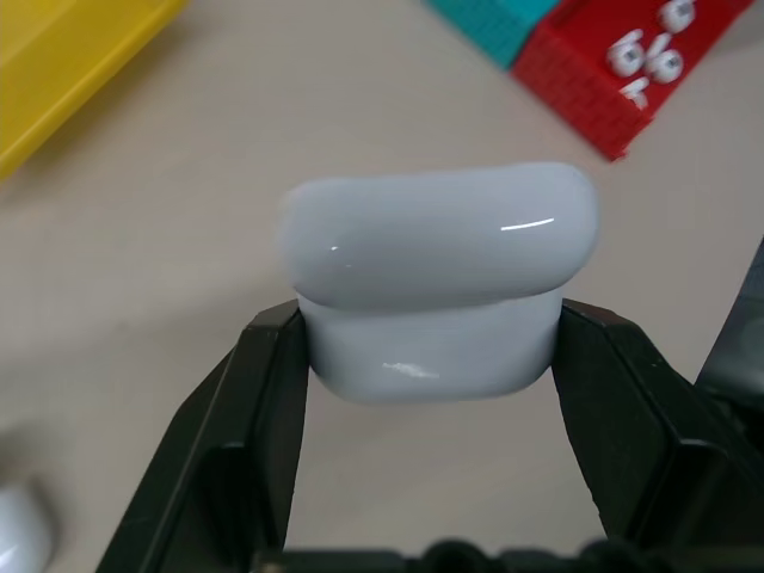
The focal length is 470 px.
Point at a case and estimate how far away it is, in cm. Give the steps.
Pixel: (435, 276)
Edges: (297, 296), (574, 275)
Apparent span = sqrt((574 - 297)**2 + (296 - 275)**2) = 278 px
Actual span ~ 4.5 cm
Depth = focal length * actual span / apparent span = 470 * 4.5 / 278 = 7.6 cm
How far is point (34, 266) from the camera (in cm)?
18.3
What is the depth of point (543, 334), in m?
0.086
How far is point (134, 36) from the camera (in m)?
0.177
